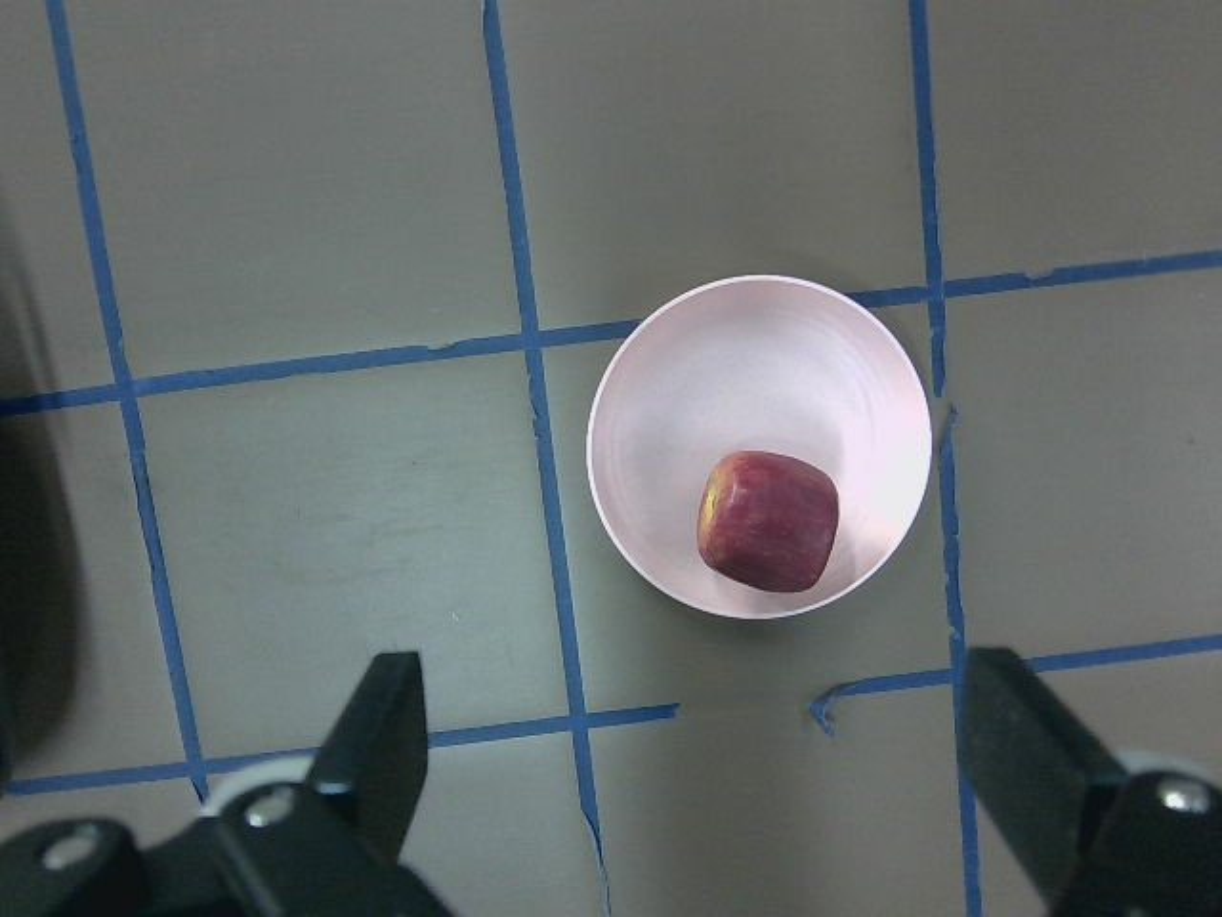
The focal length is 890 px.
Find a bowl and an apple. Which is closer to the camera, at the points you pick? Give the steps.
Bowl: at (774, 363), depth ≈ 51.8 cm
Apple: at (770, 507), depth ≈ 45.8 cm
Depths: 45.8 < 51.8
Closer: apple
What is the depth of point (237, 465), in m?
0.523
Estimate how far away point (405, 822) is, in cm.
13.2
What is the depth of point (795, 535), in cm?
45.7
